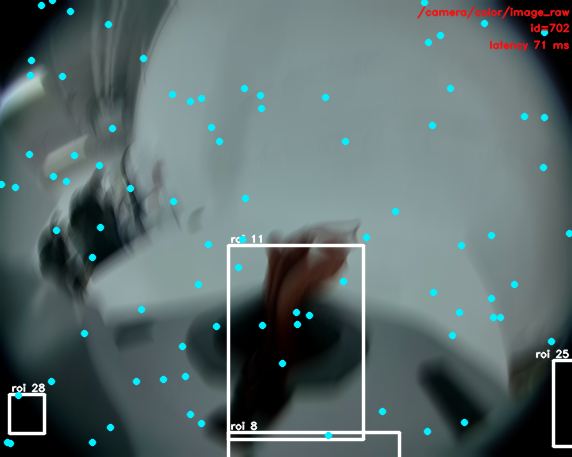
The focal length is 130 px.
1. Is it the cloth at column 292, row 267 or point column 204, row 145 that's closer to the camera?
The cloth at column 292, row 267 is nearer the lens.
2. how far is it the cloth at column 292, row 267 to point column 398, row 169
Best guess: 9.3 in.
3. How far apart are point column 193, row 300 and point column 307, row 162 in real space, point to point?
Close to 12.6 in.
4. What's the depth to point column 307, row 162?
That's 10.4 in.
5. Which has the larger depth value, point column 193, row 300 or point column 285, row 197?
The more distant is point column 285, row 197.
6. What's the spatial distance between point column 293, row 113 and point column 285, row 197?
Estimated: 7.5 in.
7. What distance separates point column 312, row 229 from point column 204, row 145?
About 19.6 in apart.
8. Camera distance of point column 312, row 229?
Around 10.9 in.
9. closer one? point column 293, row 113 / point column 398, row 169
Point column 398, row 169 is the nearer one.
